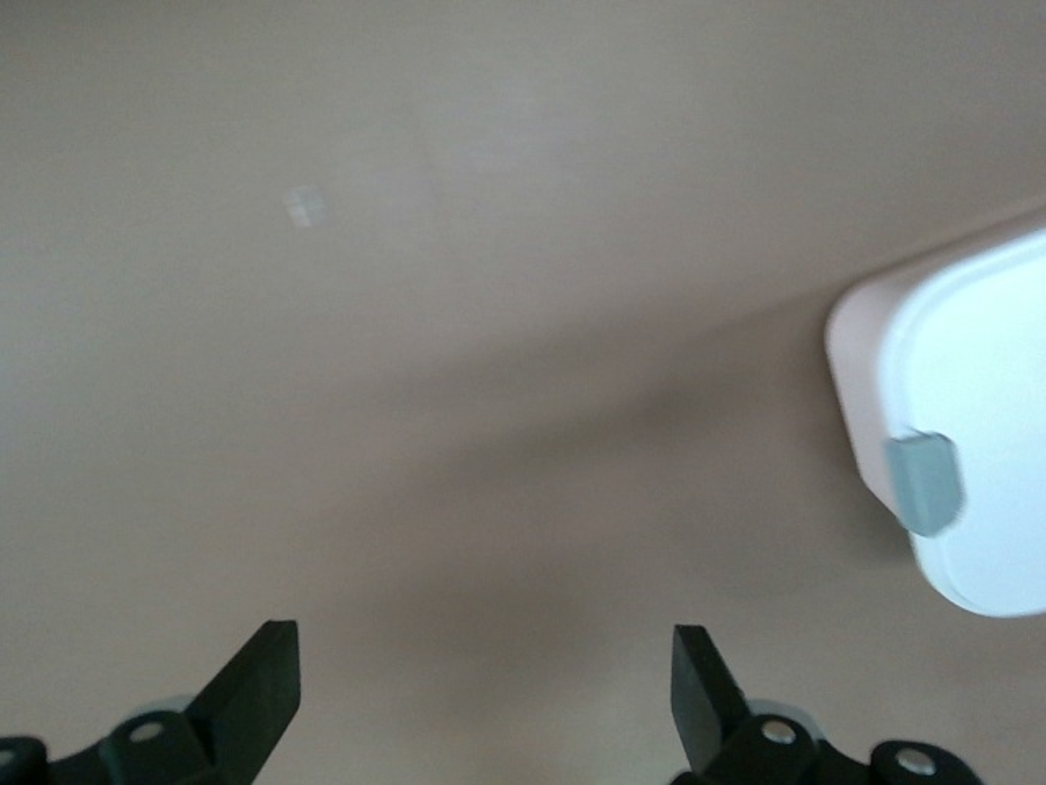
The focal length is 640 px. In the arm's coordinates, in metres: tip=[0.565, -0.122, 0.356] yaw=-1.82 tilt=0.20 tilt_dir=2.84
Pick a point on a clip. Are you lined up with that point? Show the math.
Clip: pixel (929, 481)
Going straight down, the gripper lands at: (518, 354)
Offset right in the picture ≈ 0.250 m
Offset up in the picture ≈ -0.054 m
Picture right, in the arm's axes = (cos(yaw), sin(yaw)) = (cos(-1.82), sin(-1.82)) = (-0.247, -0.969)
Picture up, in the arm's axes = (-sin(yaw), cos(yaw)) = (0.969, -0.247)
Move = offset right × picture right + offset up × picture up = 0.250 × (-0.247, -0.969) + (-0.054) × (0.969, -0.247) = (-0.114, -0.229) m
Goal = tip + move = (0.565, -0.122) + (-0.114, -0.229) = (0.451, -0.351) m
Length of the move = √((-0.114)² + (-0.229)²) = 0.256 m
Lined up (within 0.02 m)? 0.256 ≥ 0.02, so no
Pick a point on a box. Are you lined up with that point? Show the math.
Box: pixel (979, 378)
Going straight down, the gripper lands at: (518, 354)
Offset right in the picture ≈ 0.272 m
Offset up in the picture ≈ 0.009 m, ignoring height (the point only appears below the landing spot because of the viewpoint)
Picture right, in the arm's axes = (cos(yaw), sin(yaw)) = (cos(-1.82), sin(-1.82)) = (-0.247, -0.969)
Picture up, in the arm's axes = (-sin(yaw), cos(yaw)) = (0.969, -0.247)
Move = offset right × picture right + offset up × picture up = 0.272 × (-0.247, -0.969) + 0.009 × (0.969, -0.247) = (-0.058, -0.266) m
Goal = tip + move = (0.565, -0.122) + (-0.058, -0.266) = (0.507, -0.388) m
Length of the move = √((-0.058)² + (-0.266)²) = 0.272 m
Lined up (within 0.02 m)? 0.272 ≥ 0.02, so no
